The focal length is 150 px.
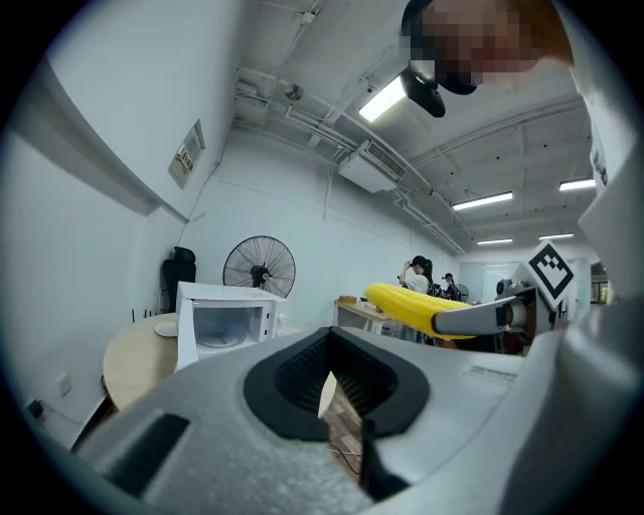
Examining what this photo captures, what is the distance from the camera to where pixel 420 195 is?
311.2cm

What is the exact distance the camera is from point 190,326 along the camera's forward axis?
23.1 centimetres

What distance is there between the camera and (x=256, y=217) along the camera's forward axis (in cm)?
190.3

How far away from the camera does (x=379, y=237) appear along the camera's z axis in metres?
3.100

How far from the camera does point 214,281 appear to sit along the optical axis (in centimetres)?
162.4

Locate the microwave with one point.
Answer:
(226,321)

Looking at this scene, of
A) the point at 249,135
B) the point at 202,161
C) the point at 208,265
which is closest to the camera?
the point at 202,161

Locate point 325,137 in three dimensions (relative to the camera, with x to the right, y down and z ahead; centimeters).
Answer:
(0.8, -176.3, 193.7)

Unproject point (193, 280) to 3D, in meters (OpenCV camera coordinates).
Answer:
(-1.506, 0.291, 1.411)

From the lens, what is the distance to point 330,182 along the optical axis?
97.83 inches

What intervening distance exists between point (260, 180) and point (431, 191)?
2801 millimetres

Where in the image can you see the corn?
[413, 305]

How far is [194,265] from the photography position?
145.3cm

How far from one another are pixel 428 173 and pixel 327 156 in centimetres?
212.5

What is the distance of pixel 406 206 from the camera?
9.670 feet

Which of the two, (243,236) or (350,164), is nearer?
(243,236)

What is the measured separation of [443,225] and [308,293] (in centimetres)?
433.1

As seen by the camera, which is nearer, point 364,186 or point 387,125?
point 387,125

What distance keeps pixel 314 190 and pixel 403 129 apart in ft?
5.703

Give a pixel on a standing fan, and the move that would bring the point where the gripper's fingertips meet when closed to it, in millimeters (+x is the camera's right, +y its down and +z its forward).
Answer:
(260,268), offset (-656, 79, 1334)
